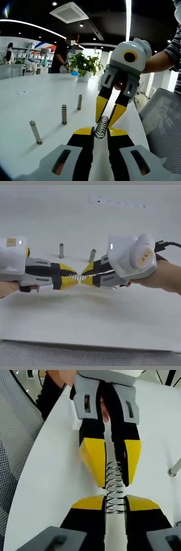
(1) Can you tell me whether the spot at (6, 479) or the spot at (67, 419) is closer to the camera?
Solution: spot at (6, 479)
(2) How far off is the spot at (16, 482) from whoever took this picture? Report lengths in centimeters. Just the number.
Solution: 22.5
(3) Distance, the spot at (137, 510) to the spot at (13, 438)? Report lengths in centimeters. Just the number.
Solution: 22.8
(4) Calculate the distance from the spot at (13, 424) to the spot at (94, 460). Report lengths in centimeters. Just the number.
Solution: 18.1
(5) Tell me the distance from the viewpoint to the spot at (137, 510). Report lengths in centimeters. Just the number.
Solution: 8.8
(6) Which of the spot at (13, 438) or the spot at (94, 460) is the shorter distance from the camera?
Solution: spot at (94, 460)
(7) what is distance of the spot at (13, 424) to the camera
Report lengths in centimeters. Just the number.
Solution: 21.9
(8) what is distance between the spot at (67, 419) and the spot at (16, 482)
Report lengths in centimeters. Just the number.
Solution: 17.1
